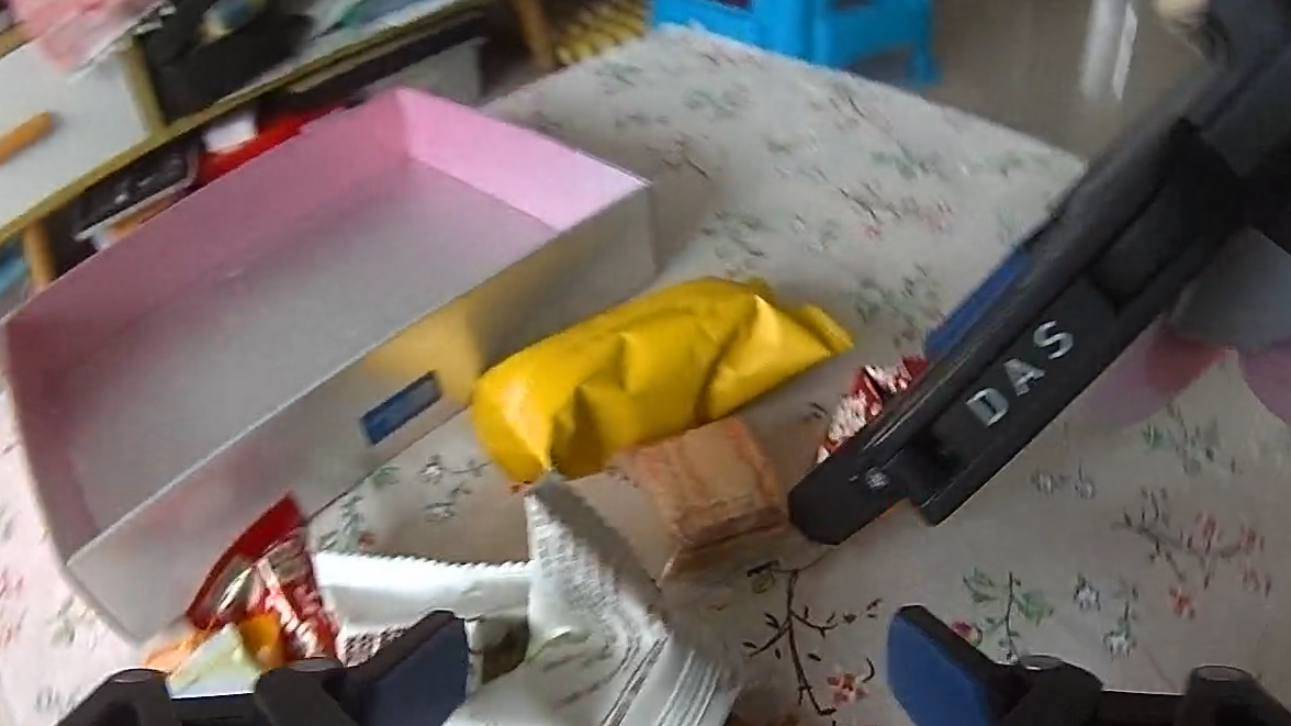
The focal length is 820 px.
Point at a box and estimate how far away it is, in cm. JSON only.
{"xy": [325, 303], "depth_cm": 34.6}
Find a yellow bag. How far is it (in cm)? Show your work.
Position in the image: (666, 363)
Opposite edges: (481, 443), (788, 310)
Size in the image = sqrt((788 - 481)**2 + (443 - 310)**2) = 335 px
Real size ~ 10.9 cm
Depth = focal length * real size / size in the image = 820 * 10.9 / 335 = 26.7 cm
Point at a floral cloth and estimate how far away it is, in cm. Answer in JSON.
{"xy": [1209, 531], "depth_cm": 23.5}
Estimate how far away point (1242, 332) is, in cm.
13.0
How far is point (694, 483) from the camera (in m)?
0.24
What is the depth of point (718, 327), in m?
0.26
